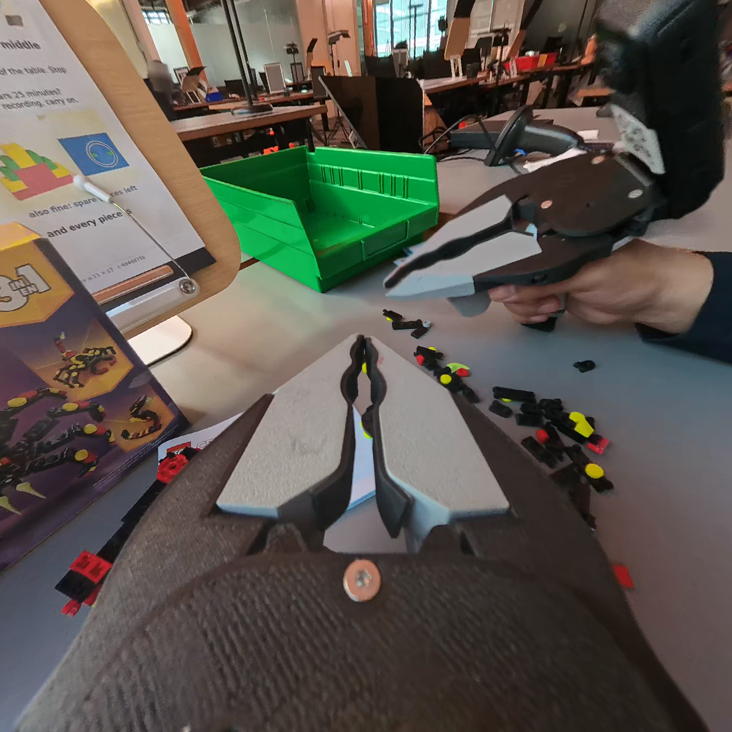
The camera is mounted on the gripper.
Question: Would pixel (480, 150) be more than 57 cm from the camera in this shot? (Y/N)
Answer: Y

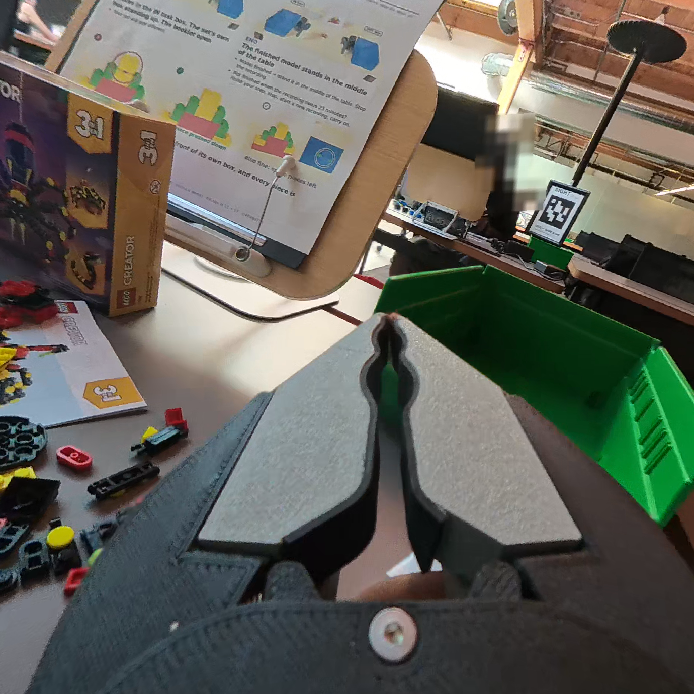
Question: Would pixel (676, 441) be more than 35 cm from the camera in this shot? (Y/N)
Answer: N

